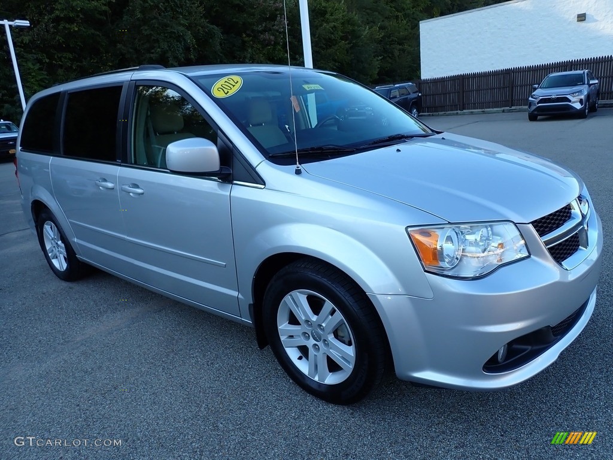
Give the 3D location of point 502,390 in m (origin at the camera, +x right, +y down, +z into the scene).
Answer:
(1.03, 0.85, 2.70)

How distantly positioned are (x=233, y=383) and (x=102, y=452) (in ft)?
2.56

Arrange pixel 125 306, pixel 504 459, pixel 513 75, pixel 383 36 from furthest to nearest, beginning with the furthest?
pixel 383 36 → pixel 513 75 → pixel 125 306 → pixel 504 459

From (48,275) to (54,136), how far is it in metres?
1.53

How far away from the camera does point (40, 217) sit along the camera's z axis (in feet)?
16.5

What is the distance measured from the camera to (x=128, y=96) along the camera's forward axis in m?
3.59

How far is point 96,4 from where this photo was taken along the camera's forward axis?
87.9ft

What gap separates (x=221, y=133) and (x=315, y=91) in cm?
97

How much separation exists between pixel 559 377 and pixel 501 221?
1.09 metres

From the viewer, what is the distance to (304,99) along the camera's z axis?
350 cm

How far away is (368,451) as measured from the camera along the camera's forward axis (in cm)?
235

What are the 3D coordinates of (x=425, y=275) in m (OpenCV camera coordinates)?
(0.50, 0.19, 2.17)

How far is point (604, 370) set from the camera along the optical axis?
9.10 ft

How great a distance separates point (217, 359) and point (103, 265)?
1.51 meters

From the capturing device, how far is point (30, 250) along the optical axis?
6242 mm

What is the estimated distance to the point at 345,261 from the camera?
7.68 feet

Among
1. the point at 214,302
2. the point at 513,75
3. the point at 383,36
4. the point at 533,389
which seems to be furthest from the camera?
the point at 383,36

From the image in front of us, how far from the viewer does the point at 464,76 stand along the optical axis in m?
26.1

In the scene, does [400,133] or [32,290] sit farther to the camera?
[32,290]

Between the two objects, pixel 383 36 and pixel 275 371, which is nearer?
pixel 275 371

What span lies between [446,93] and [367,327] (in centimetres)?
2660

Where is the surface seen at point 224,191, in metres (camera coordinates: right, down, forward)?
(-0.46, -0.22, 2.87)
